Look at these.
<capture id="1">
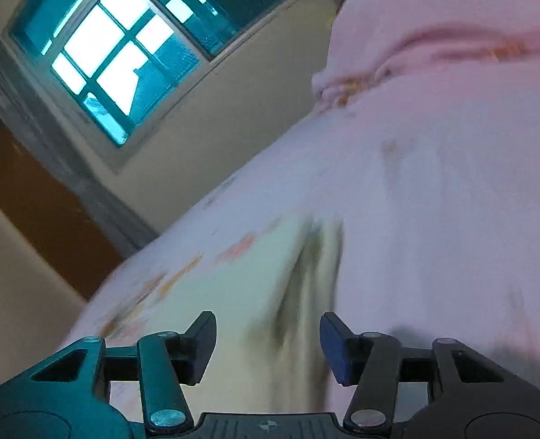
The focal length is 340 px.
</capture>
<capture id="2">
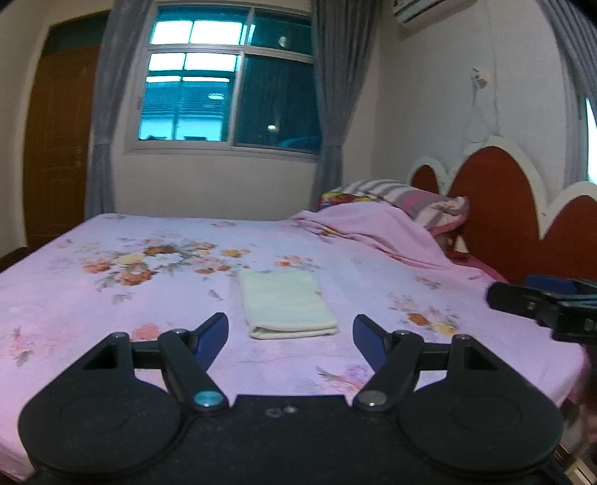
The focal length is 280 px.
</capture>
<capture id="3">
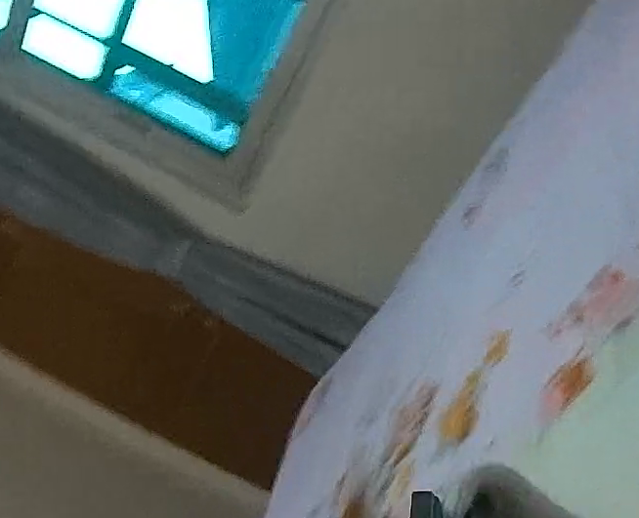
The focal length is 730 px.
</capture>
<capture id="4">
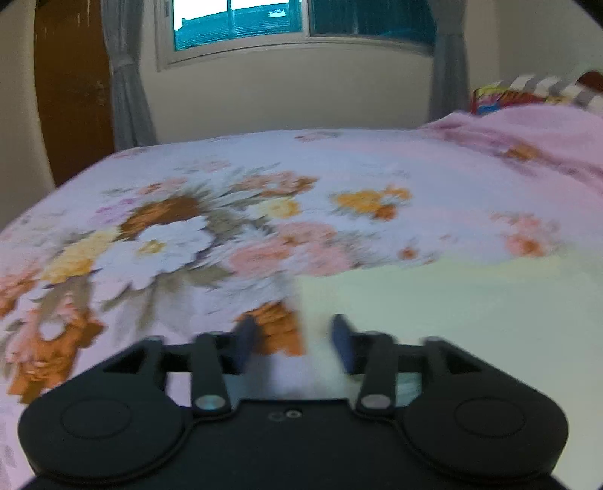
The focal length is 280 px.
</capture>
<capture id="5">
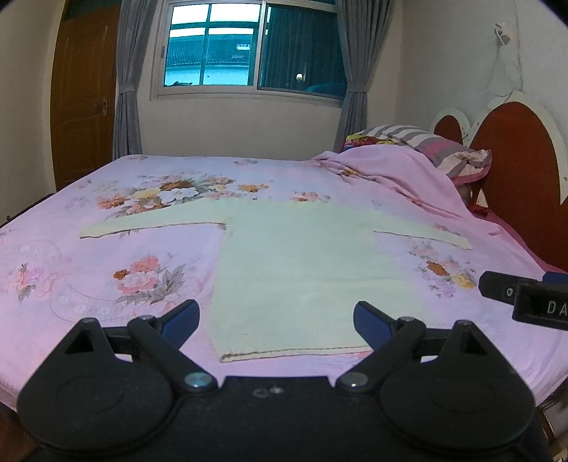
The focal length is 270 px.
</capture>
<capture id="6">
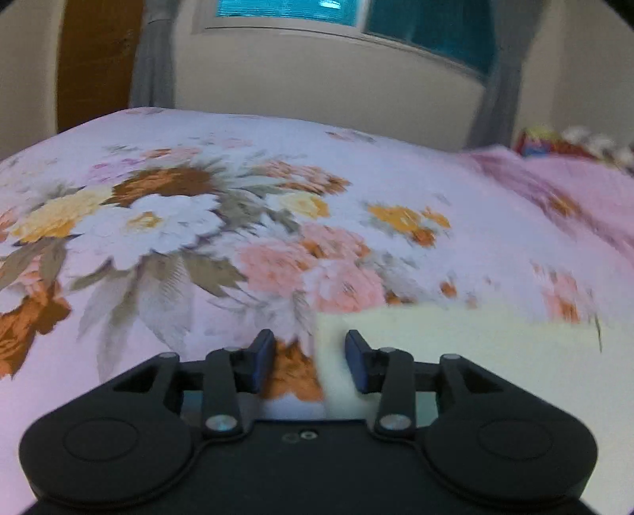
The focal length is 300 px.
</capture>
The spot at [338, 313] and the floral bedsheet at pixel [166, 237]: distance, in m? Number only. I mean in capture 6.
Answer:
0.139
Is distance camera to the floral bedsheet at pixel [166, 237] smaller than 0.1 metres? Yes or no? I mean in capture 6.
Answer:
no
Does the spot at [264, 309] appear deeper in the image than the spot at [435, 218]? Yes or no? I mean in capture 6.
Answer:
no
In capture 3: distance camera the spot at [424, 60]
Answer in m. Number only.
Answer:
1.766
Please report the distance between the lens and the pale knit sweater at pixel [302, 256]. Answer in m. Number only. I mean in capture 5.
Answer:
0.521
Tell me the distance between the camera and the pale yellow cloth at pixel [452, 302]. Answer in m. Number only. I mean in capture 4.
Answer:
0.173
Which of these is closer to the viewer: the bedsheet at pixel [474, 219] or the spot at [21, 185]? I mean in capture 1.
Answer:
bedsheet at pixel [474, 219]
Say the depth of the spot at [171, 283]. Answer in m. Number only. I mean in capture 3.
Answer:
2.362
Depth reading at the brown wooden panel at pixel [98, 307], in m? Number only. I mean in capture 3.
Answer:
2.559
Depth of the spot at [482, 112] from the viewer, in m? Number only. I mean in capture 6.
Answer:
1.185
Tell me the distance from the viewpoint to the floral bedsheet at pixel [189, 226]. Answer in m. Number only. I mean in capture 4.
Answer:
0.295
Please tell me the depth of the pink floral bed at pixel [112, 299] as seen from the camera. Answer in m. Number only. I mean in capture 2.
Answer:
0.541
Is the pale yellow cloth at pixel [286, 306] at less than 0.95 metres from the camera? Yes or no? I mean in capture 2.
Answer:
yes
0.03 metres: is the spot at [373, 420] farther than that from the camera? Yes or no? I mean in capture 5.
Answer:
yes
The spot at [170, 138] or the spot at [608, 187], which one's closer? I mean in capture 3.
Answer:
spot at [608, 187]
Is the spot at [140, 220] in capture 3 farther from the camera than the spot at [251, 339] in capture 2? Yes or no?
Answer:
yes
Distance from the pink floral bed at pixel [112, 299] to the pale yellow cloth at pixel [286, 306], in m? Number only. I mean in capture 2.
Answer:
0.408
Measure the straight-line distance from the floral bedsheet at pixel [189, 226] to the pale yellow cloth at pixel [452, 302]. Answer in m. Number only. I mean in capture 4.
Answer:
0.267
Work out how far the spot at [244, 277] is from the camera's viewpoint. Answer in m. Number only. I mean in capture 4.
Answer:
0.215
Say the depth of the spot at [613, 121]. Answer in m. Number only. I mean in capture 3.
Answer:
0.675
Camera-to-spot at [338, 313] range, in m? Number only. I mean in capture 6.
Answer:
0.167
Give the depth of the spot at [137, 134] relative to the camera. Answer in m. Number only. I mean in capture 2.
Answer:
1.847
